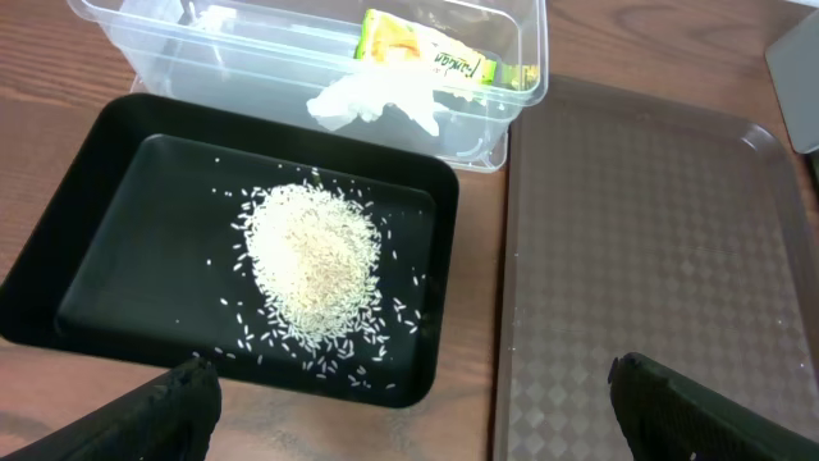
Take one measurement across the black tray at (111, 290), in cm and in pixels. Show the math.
True size ≈ 27.7 cm
Edges: (44, 212), (445, 281)
Size in pixels = √((445 - 44)² + (281 - 212)²) = 407 px
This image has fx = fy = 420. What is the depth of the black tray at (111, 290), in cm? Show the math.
Depth = focal length · true size / size in pixels = 420 · 27.7 / 407 = 28.6 cm
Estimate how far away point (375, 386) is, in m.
0.297
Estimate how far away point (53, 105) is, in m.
0.341
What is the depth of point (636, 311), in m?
0.350
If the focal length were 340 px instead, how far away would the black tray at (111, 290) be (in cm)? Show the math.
Depth = focal length · true size / size in pixels = 340 · 27.7 / 407 = 23.1 cm
